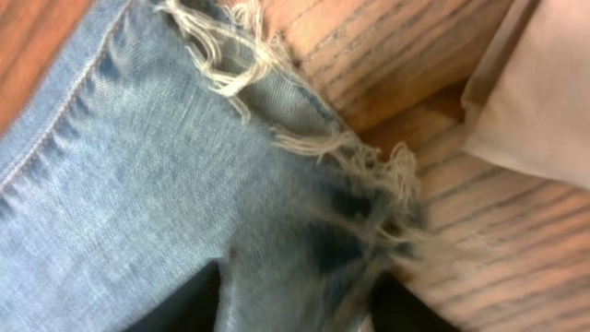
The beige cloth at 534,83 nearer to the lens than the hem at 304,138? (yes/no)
Yes.

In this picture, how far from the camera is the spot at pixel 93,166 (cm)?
10.9

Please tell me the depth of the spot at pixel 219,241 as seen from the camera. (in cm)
10.3

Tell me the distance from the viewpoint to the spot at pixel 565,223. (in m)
0.081

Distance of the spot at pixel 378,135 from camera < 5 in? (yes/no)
Yes.

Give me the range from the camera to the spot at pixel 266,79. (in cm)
8.6

